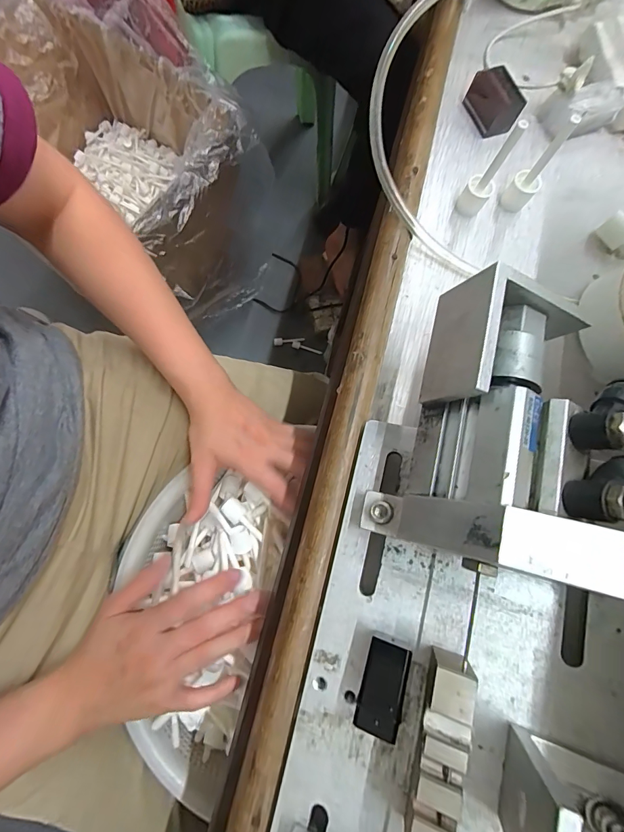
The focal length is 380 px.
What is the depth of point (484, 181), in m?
0.249
